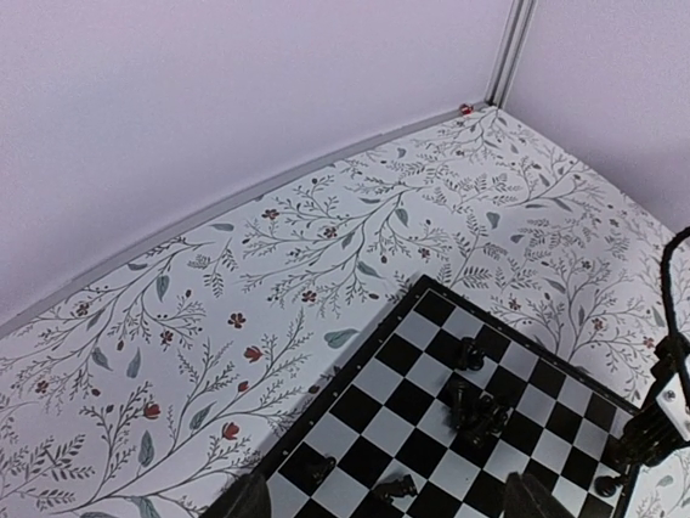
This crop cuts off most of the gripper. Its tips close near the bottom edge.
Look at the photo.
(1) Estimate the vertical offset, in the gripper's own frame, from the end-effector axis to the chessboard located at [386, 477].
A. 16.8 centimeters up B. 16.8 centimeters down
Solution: B
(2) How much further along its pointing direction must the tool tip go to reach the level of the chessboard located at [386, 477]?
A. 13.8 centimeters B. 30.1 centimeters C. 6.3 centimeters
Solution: A
